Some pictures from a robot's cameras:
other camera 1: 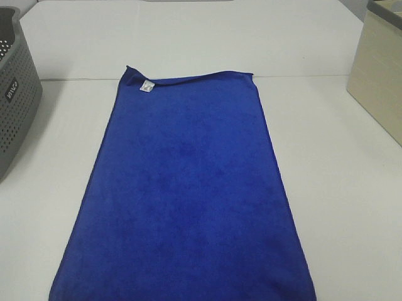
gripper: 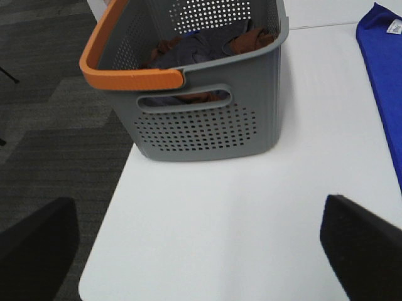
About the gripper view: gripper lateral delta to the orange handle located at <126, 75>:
8.0 centimeters to the left
